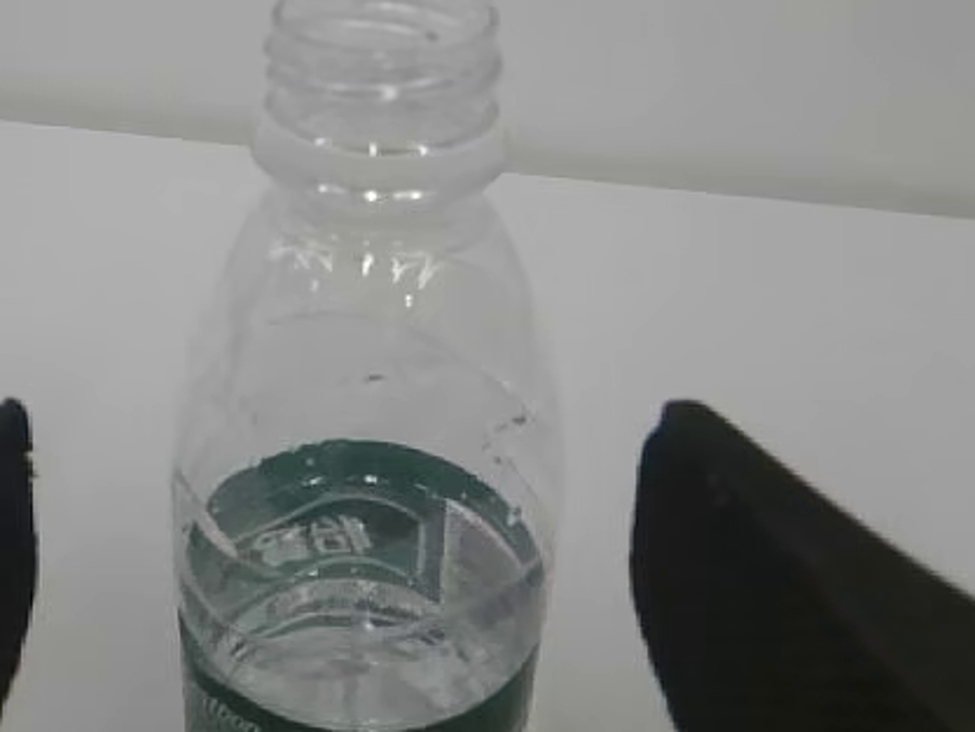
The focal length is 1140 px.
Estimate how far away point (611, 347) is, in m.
0.365
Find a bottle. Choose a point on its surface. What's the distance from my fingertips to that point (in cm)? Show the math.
Where the fingertips would meet: at (326, 448), depth ≈ 12.1 cm
Bottle: at (370, 277), depth ≈ 39.4 cm
Forward = object depth − fingertip depth = 39.4 − 12.1 = 27.3 cm
Right of the fingertips ≈ 1.3 cm
Down from the fingertips ≈ -0.2 cm
Distance = √(forward² + right² + down²) = √(27.3² + 1.3² + (-0.2)²) = 27.3 cm
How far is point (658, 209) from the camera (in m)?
0.438
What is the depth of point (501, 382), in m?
0.349
